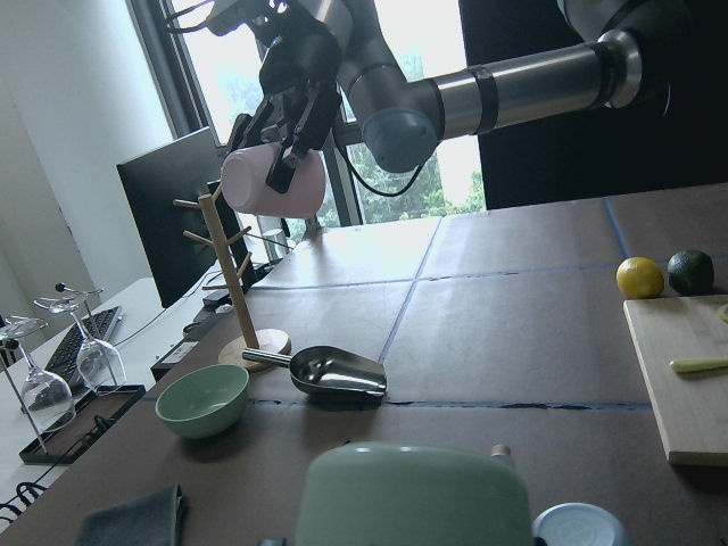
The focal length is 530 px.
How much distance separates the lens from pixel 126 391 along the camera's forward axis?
110.0cm

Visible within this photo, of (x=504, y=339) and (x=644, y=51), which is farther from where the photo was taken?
(x=504, y=339)

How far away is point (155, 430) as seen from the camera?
806 mm

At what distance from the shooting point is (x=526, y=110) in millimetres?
584

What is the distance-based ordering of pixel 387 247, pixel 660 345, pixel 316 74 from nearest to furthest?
pixel 316 74 → pixel 660 345 → pixel 387 247

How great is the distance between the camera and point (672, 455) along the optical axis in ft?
1.686

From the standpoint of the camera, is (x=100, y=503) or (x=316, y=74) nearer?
(x=316, y=74)

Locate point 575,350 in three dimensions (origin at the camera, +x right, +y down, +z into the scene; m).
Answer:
(0.292, 0.104, 0.735)

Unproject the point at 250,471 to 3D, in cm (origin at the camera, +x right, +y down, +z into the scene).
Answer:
(-14.7, 25.3, 68.6)

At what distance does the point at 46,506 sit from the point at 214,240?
0.413 metres

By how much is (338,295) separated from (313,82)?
0.581m

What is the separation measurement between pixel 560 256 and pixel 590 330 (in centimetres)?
26.8

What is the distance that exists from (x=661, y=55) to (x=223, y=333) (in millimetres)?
811

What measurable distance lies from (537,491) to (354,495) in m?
0.424

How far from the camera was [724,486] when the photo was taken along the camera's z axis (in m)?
0.496

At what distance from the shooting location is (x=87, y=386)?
3.733ft

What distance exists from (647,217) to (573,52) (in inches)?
23.38

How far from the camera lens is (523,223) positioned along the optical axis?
1187 millimetres

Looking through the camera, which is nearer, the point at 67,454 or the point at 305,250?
the point at 67,454

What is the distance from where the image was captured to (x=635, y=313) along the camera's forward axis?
0.739 meters

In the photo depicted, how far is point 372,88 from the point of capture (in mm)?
559

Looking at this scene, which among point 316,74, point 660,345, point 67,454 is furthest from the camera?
point 67,454

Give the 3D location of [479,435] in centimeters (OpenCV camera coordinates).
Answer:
(13.7, 19.0, 63.2)
